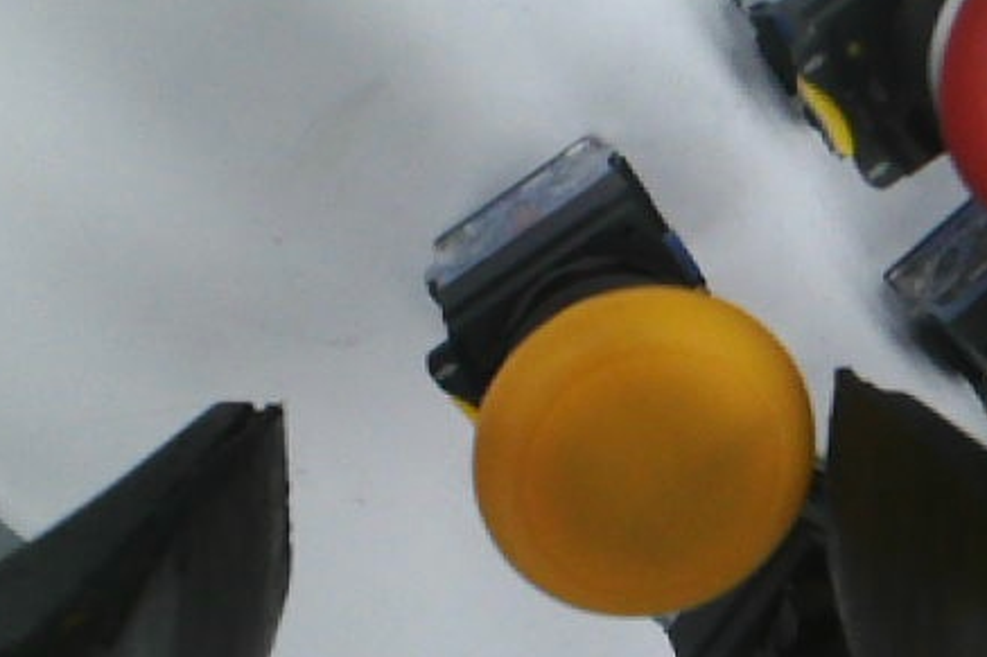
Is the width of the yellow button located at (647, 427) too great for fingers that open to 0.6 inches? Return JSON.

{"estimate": true}

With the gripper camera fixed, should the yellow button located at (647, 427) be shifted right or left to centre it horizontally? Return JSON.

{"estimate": "left"}

